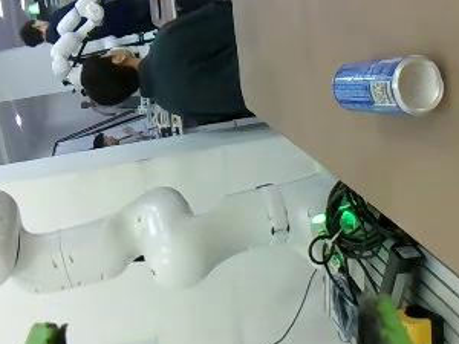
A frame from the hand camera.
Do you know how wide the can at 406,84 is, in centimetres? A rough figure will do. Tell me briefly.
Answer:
The true width of the can at 406,84 is 5 cm.
